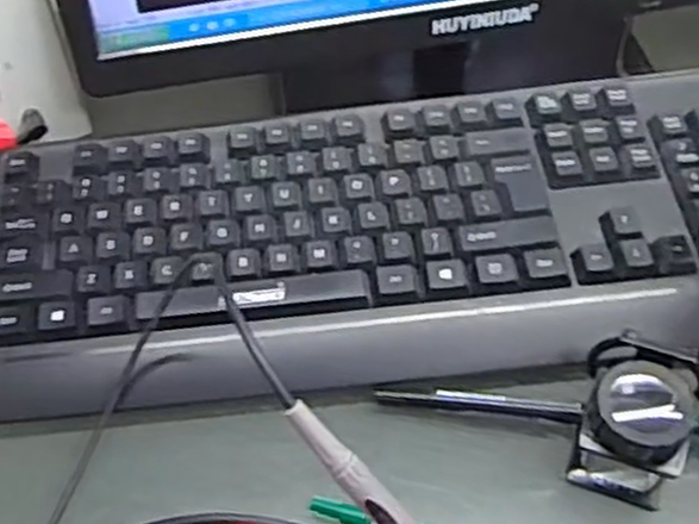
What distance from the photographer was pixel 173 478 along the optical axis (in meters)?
0.42

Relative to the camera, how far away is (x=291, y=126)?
1.599ft

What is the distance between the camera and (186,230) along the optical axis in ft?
1.49

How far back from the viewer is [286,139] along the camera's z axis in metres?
0.48

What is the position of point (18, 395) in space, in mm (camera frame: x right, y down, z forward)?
(-158, 64, 419)

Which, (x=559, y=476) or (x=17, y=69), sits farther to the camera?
(x=17, y=69)

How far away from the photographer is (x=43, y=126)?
49.3 centimetres

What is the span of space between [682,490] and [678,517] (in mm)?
13

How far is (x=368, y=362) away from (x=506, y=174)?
0.407 ft

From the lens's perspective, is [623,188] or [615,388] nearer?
[615,388]

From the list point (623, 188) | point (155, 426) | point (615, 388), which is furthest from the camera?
point (623, 188)

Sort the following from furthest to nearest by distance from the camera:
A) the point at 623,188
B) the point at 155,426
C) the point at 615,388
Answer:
the point at 623,188 → the point at 155,426 → the point at 615,388

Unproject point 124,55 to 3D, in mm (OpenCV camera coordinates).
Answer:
(-121, -111, 472)

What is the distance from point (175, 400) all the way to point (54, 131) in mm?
195

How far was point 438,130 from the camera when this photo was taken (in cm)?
48.5

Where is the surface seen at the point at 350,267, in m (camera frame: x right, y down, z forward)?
(0.000, 0.003, 0.441)

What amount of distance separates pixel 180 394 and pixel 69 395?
52 mm

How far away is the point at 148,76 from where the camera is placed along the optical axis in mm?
487

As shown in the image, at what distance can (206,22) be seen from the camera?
46.8cm

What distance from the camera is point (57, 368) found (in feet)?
1.38

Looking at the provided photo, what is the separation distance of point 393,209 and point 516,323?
83 mm

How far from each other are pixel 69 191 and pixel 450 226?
0.20 metres

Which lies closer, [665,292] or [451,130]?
[665,292]
